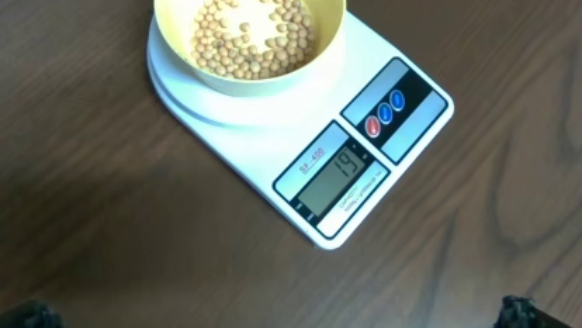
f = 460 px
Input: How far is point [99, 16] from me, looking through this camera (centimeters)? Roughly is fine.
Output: Approximately 37 cm.
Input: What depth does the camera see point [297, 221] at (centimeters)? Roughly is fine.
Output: It's 30 cm away.
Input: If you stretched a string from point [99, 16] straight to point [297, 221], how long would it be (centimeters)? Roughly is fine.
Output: That's roughly 24 cm.
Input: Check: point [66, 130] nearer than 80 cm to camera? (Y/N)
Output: Y
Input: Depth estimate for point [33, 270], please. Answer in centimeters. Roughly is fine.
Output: Roughly 30 cm from the viewpoint.
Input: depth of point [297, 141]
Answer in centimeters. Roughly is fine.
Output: The camera is 32 cm from point [297, 141].
